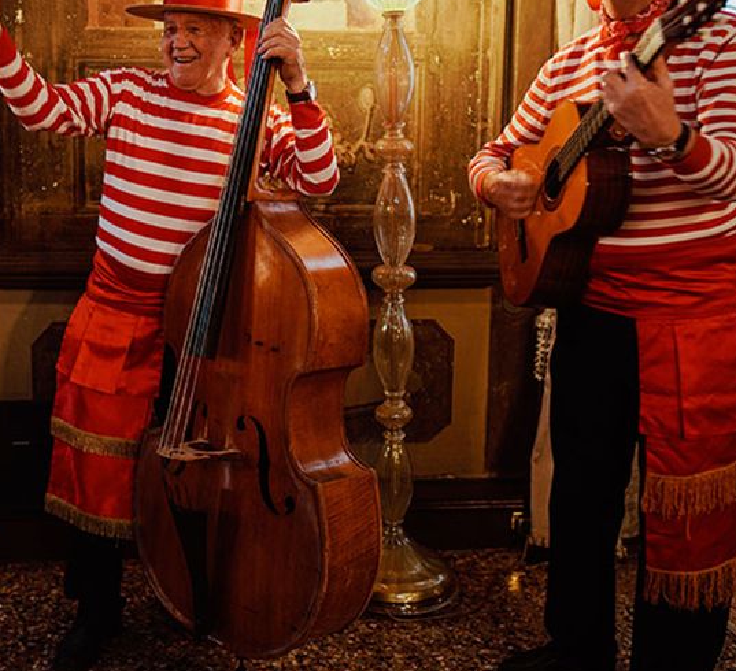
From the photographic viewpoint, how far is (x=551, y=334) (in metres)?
3.15

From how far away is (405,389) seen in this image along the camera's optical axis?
3131 mm

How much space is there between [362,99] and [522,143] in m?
0.76

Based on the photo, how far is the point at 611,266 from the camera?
2.18 meters

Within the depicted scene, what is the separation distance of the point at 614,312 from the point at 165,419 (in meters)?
0.92

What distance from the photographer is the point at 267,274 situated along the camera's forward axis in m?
2.12

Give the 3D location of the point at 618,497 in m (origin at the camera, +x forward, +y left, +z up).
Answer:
(2.41, -0.53, -0.34)

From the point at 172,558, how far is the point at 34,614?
70cm

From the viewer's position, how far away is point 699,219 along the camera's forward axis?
2097 millimetres

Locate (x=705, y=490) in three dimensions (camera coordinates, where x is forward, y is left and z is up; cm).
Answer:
(214, -64, -29)

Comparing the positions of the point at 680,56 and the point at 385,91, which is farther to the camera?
the point at 385,91

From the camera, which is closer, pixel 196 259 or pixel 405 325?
pixel 196 259

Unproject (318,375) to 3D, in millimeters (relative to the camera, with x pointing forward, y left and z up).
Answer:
(2109, 92, -75)

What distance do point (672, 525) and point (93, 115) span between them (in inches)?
58.3

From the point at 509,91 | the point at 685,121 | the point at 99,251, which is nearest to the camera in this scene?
the point at 685,121

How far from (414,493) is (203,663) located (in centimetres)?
95

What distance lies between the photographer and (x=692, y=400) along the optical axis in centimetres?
212

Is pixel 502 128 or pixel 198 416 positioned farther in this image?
pixel 502 128

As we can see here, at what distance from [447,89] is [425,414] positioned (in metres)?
0.94

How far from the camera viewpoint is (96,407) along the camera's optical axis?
2448mm

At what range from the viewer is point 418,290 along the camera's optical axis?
323cm

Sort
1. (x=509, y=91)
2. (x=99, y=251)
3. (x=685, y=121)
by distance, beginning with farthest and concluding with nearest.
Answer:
(x=509, y=91) → (x=99, y=251) → (x=685, y=121)

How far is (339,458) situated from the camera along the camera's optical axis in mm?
2151
